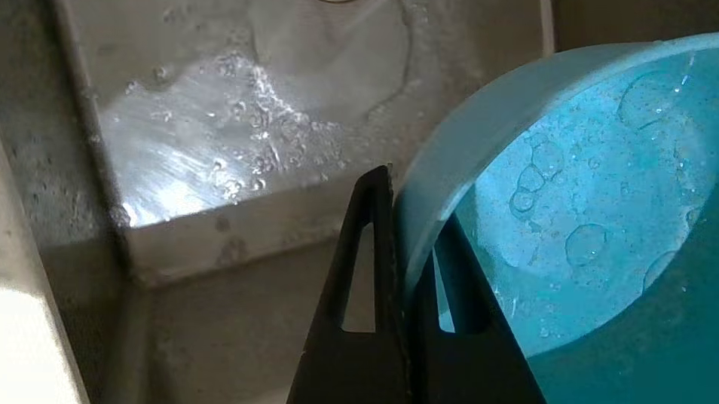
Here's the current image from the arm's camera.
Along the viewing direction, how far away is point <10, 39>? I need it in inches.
9.5 inches

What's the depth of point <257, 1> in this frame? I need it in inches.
16.6 inches

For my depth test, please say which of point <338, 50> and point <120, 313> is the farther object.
Point <338, 50>

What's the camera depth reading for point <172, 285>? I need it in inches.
16.2 inches

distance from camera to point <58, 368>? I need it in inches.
7.7 inches

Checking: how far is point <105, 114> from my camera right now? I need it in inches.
14.9 inches

